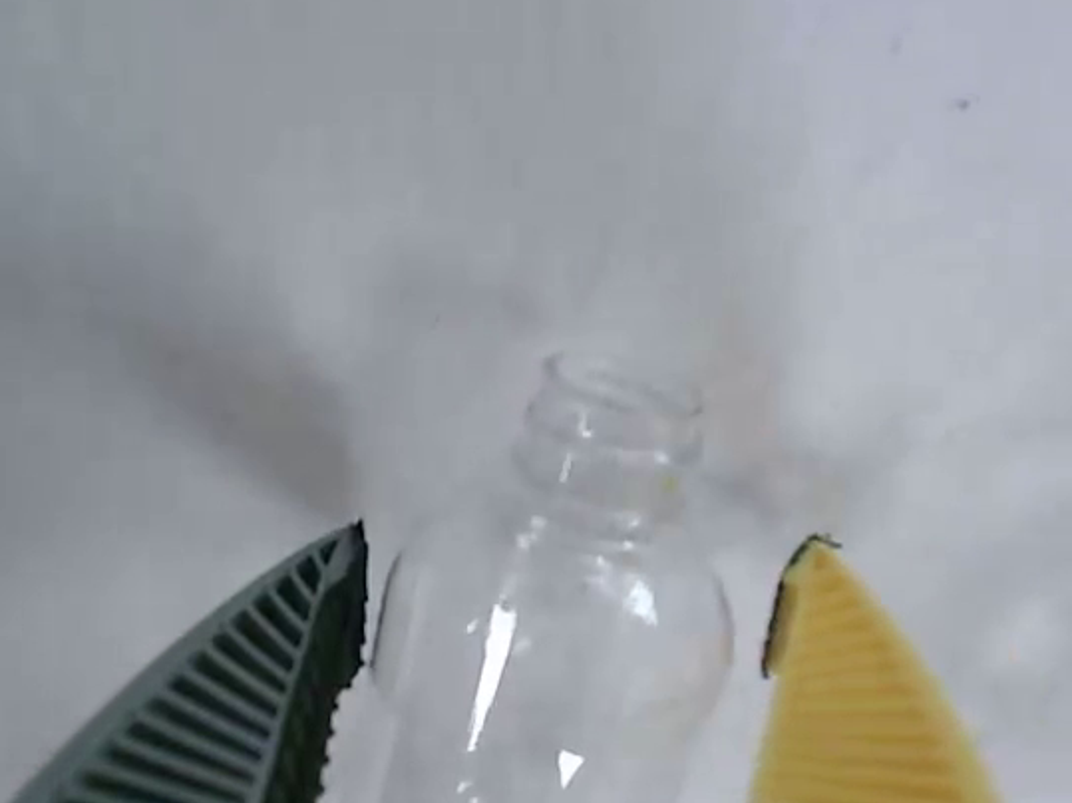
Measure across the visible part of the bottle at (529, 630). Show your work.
Actual size ~ 5.3 cm
Opposite edges: (383, 608), (729, 662)
Apparent size = sqrt((729 - 383)**2 + (662 - 608)**2) = 350 px
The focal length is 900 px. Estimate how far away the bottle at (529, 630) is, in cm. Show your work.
Depth = focal length * actual size / apparent size = 900 * 5.3 / 350 = 13.6 cm
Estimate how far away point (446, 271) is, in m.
0.114
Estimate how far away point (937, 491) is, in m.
0.127
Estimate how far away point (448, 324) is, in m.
0.116
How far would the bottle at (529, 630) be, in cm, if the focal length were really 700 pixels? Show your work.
Depth = focal length * actual size / apparent size = 700 * 5.3 / 350 = 10.6 cm
